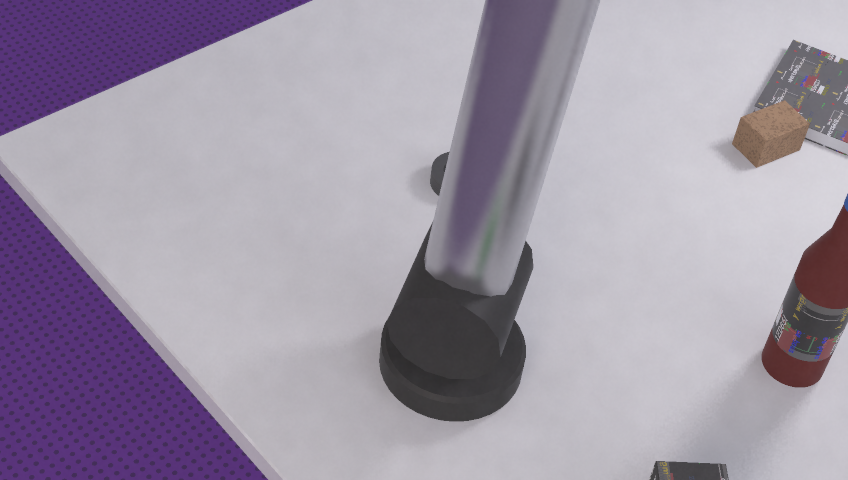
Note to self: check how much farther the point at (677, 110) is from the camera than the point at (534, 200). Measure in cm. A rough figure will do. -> About 47 cm.
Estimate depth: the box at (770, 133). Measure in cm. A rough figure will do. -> About 152 cm.
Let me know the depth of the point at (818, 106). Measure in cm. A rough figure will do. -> About 160 cm.
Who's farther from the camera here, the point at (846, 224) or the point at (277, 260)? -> The point at (277, 260).
